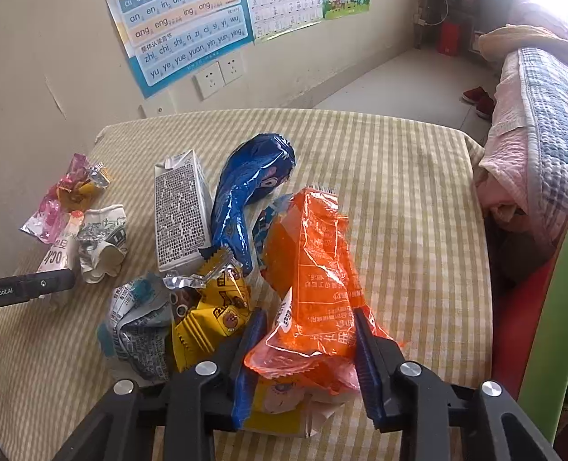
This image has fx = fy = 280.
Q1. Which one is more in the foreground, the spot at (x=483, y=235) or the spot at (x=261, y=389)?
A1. The spot at (x=261, y=389).

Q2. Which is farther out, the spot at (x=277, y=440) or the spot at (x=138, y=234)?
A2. The spot at (x=138, y=234).

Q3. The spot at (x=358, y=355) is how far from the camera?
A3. 0.090 meters.

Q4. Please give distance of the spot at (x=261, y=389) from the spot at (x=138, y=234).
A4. 0.202 meters.

